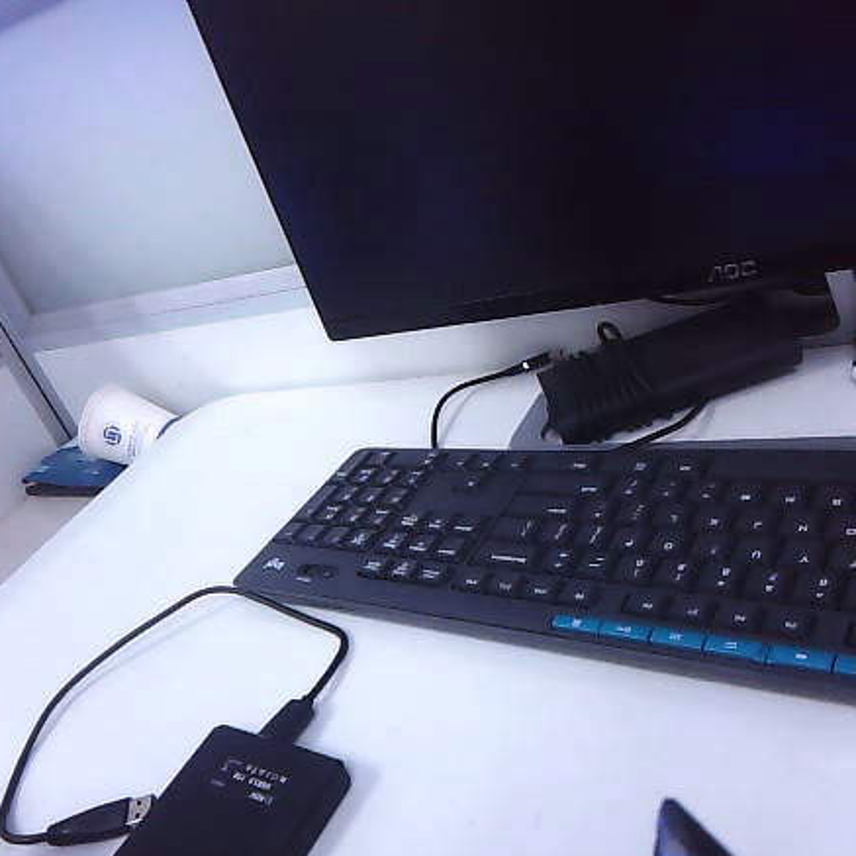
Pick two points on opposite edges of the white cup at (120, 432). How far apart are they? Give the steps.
Actual span ≈ 6.6 cm
Endpoints: (108, 460), (138, 396)
Span in pixels = √((138 − 108)² + (460 − 396)²) = 71 px
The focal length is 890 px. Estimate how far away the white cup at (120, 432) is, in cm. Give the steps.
Depth = focal length × actual span ÷ span in pixels = 890 × 6.6 ÷ 71 = 82.7 cm
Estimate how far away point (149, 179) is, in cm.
74.7
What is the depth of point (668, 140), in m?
0.44
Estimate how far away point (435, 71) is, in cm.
47.4
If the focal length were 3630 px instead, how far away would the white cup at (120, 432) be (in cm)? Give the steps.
Depth = focal length × actual span ÷ span in pixels = 3630 × 6.6 ÷ 71 = 337.4 cm
